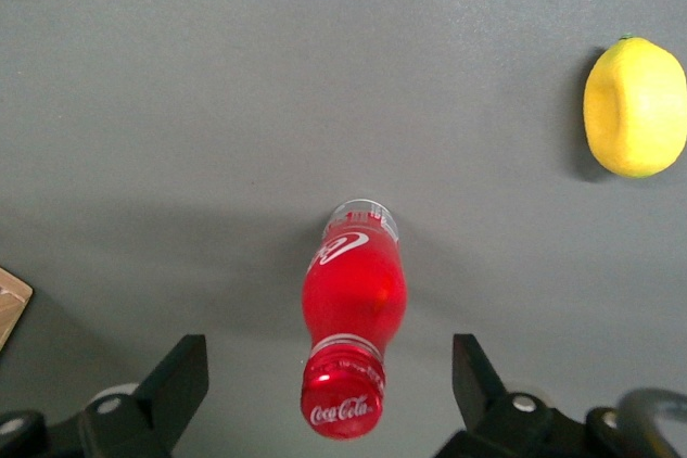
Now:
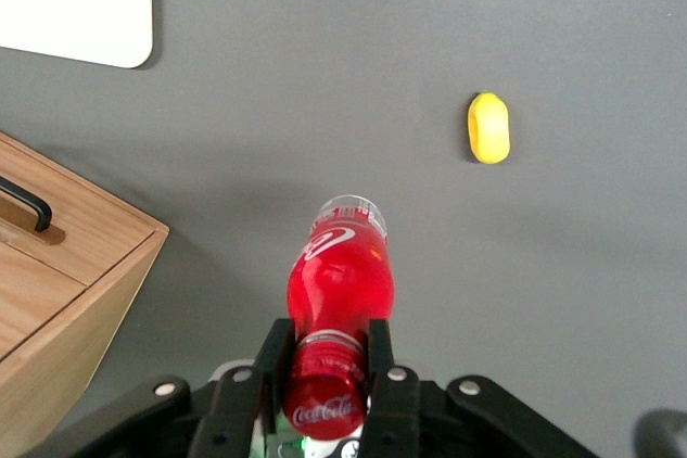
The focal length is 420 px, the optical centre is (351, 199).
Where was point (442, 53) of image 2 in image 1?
out of view
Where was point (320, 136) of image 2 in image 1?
[310, 126]
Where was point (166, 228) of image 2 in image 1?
[27, 289]
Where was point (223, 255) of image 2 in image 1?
[127, 344]
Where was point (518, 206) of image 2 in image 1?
[668, 267]
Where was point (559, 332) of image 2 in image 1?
out of view
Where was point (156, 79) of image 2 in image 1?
[16, 15]
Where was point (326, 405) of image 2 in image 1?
moved
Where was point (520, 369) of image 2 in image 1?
out of view
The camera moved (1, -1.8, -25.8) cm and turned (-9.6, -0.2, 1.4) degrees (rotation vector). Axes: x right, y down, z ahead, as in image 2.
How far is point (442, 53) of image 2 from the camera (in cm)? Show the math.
Match in image 1: out of view, so can't triangulate
Estimated depth ≈ 49.8 cm
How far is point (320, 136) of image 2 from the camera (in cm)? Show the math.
Match in image 1: (310, 126)
Lens distortion: small
With the camera's turn undone = (310, 126) rotated by (9.6, 0.2, -1.4) degrees = (307, 52)
Shift in y = 52 − 136 = -84 px
Pixels from centre = 52 − 199 = -147 px
Depth = (focal length × move down − pixels from centre × move ahead) / shift = (420 × (-1.8) − (-147) × (-25.8)) / (-84) = (-756 − 3792.6) / (-84) = -4548.6 / (-84) = 54.2 cm
